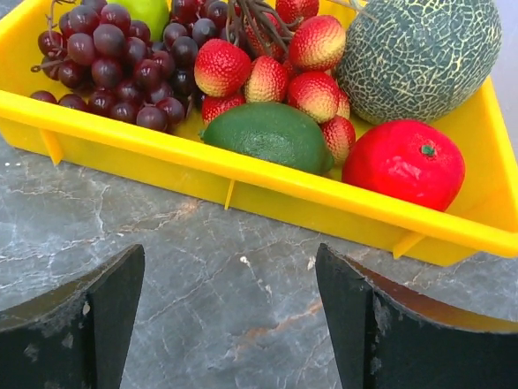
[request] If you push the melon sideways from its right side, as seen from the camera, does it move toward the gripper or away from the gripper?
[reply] toward the gripper
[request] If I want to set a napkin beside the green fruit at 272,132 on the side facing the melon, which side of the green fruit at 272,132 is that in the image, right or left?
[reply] right
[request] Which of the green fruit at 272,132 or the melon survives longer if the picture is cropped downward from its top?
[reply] the green fruit
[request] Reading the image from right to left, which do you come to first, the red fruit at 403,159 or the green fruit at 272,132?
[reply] the red fruit
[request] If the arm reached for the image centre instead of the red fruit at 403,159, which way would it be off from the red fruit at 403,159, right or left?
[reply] left
